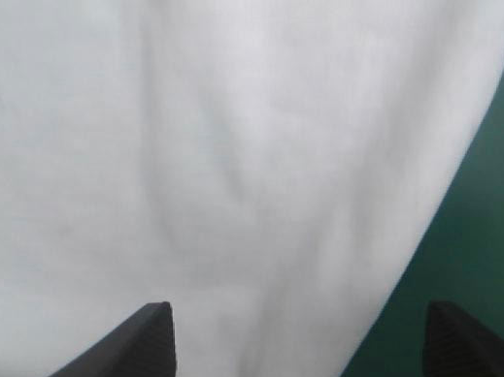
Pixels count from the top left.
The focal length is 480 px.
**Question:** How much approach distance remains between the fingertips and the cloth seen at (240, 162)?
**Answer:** 2.0in

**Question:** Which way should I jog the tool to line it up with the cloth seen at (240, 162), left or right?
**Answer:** Left

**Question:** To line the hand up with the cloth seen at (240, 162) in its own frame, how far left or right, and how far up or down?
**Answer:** 0.7in to the left and 1.3in up

